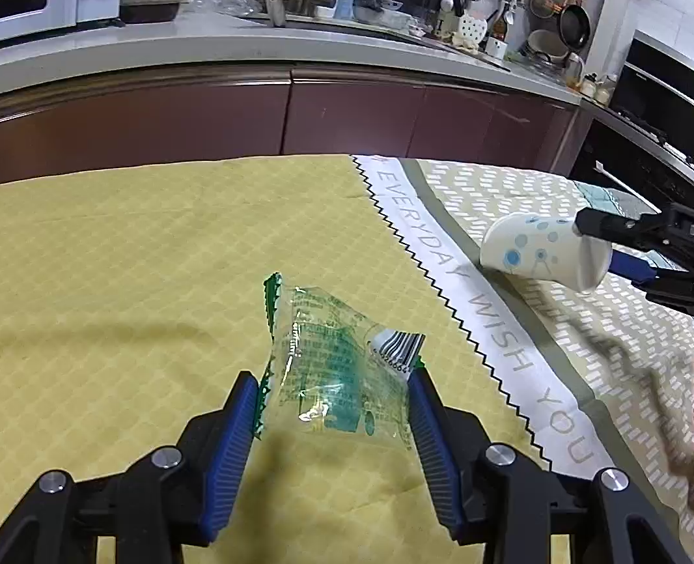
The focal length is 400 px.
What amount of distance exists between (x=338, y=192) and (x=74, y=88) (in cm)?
39.4

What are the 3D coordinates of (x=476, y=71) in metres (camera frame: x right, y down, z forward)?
(0.323, -0.514, 0.852)

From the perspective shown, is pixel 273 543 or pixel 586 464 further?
pixel 586 464

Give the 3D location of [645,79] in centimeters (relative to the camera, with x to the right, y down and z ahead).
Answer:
(146.9, -97.3, 135.5)

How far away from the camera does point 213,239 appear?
0.825ft

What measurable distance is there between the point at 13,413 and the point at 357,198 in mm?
292

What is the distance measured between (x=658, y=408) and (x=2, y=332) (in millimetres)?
430

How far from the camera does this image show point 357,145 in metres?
0.780

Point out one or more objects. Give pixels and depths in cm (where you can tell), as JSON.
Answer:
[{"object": "yellow tablecloth", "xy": [66, 313], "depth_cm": 17.6}, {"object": "clear green plastic wrapper", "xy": [333, 372]}, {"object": "cup", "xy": [541, 251], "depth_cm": 24.5}, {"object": "kitchen counter", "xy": [196, 53], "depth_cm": 46.7}]

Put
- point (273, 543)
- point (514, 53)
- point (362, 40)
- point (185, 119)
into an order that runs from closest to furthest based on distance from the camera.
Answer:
point (273, 543) < point (185, 119) < point (362, 40) < point (514, 53)

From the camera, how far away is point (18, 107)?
1.137 feet

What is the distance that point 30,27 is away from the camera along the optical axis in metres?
0.389

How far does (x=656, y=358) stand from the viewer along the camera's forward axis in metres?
0.265

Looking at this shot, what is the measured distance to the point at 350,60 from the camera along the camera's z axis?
635 mm

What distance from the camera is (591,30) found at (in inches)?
58.19

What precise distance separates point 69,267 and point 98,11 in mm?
586

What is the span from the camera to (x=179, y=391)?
166 mm

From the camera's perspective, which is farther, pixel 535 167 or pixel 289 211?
pixel 535 167
